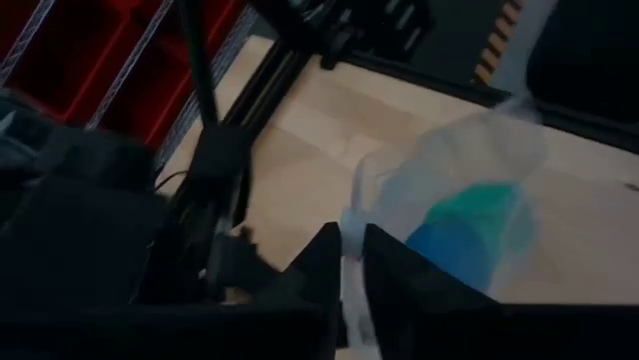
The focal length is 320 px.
Give me the depth of the spot at pixel <142, 67>. 168.5 cm
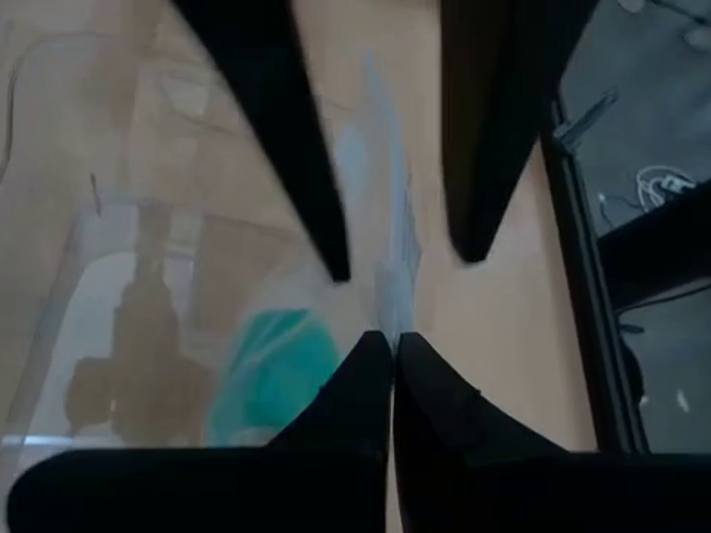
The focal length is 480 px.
Give me the depth of the spot at pixel <76, 117>. 29.0 cm
